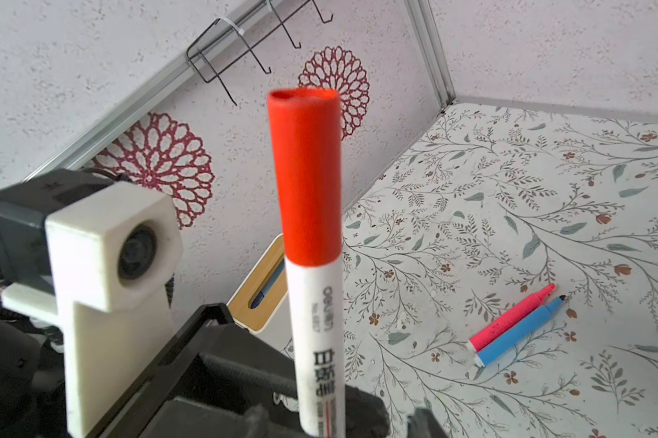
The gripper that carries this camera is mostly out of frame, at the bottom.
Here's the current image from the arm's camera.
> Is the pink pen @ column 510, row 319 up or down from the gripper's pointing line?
down
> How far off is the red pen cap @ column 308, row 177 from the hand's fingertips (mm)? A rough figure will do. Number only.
63
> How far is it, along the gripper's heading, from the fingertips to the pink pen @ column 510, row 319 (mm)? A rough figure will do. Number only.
255
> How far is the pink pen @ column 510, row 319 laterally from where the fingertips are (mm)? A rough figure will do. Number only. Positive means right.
203
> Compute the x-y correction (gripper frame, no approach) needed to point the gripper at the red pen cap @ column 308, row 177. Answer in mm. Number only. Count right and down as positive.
-6, -62
